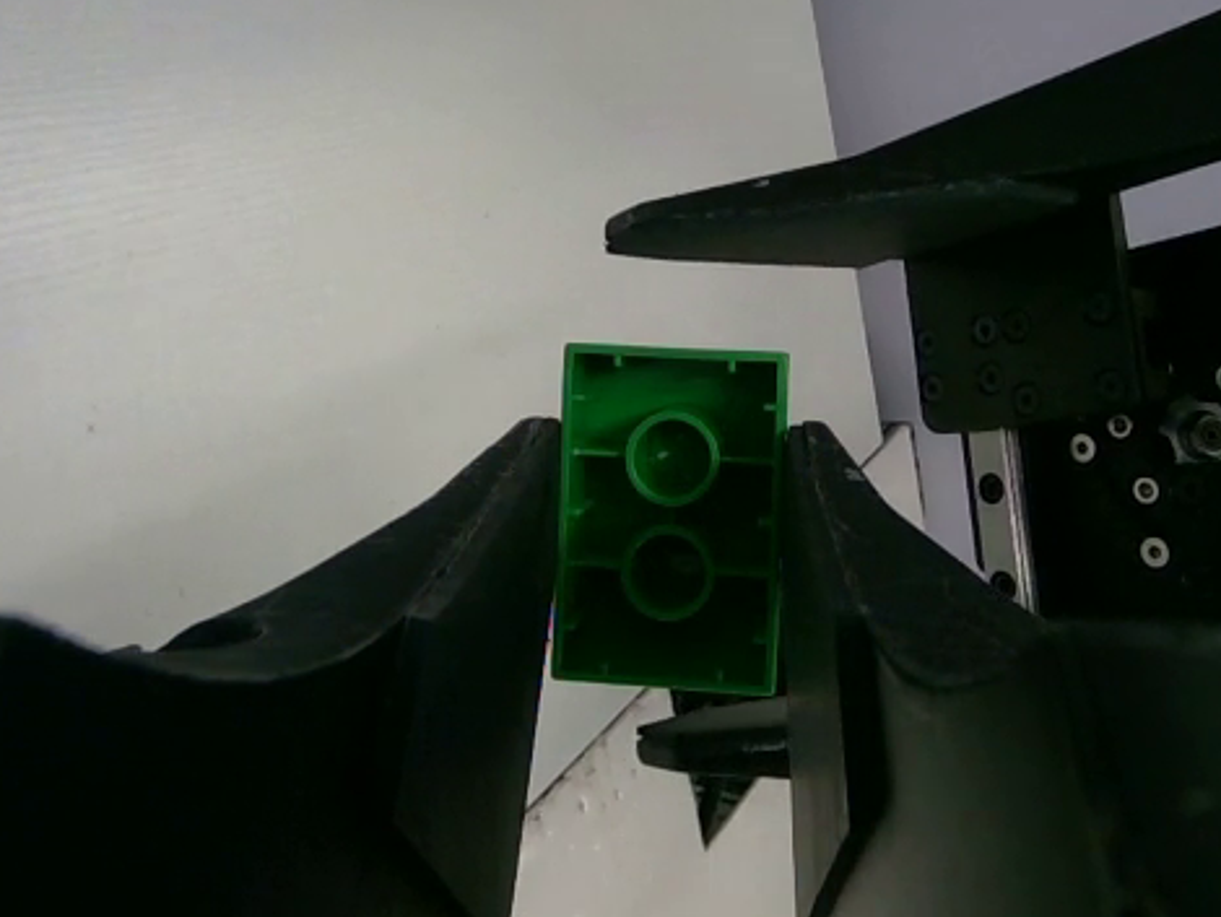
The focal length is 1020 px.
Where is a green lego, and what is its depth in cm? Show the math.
Location: (666, 603)
Edges: (663, 685), (678, 348)
Size in pixels = sqrt((678 - 663)**2 + (685 - 348)**2) = 337 px
Physical size ~ 4.5 cm
Depth = focal length * physical size / size in pixels = 1020 * 4.5 / 337 = 13.6 cm
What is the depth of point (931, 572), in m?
0.090
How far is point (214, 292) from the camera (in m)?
0.375
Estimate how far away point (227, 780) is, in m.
0.051
